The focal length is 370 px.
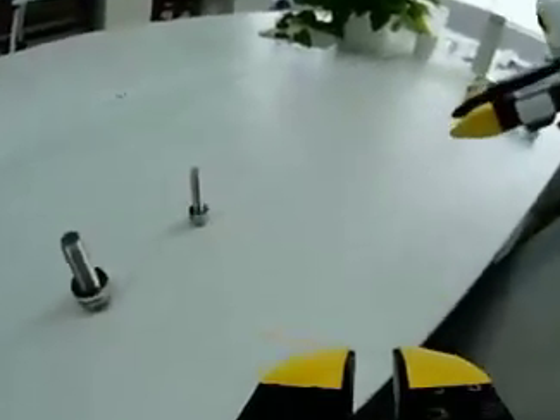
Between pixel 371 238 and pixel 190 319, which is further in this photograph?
pixel 371 238

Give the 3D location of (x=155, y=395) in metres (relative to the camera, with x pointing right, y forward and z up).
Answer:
(-0.095, 0.226, -0.130)

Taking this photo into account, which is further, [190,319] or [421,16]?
[421,16]

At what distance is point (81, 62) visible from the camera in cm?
71.4

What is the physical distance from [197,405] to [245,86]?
55.8 cm

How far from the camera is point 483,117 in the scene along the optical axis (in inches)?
10.93

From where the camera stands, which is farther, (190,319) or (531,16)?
(531,16)

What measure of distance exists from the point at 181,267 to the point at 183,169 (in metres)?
0.154

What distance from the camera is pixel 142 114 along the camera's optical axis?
21.11 inches

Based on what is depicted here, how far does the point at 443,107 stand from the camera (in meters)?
0.685

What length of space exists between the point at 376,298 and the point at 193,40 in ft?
2.760

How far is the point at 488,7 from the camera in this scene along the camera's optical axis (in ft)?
6.013

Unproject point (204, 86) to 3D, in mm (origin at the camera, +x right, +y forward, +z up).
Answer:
(-147, 635, 220)

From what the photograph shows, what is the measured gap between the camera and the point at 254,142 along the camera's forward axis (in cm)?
49.7

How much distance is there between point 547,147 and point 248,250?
670 millimetres

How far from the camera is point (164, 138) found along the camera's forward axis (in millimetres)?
485

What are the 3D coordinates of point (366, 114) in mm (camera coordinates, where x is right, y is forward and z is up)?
(147, 606, 167)

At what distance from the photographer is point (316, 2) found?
0.859 m

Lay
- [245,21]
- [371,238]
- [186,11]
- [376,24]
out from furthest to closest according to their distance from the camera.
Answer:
[186,11]
[245,21]
[376,24]
[371,238]

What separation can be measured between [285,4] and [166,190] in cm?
341.0

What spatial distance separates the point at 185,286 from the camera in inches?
11.98

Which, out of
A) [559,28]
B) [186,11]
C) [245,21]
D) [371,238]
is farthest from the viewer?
[186,11]

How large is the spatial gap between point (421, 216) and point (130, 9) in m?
2.900
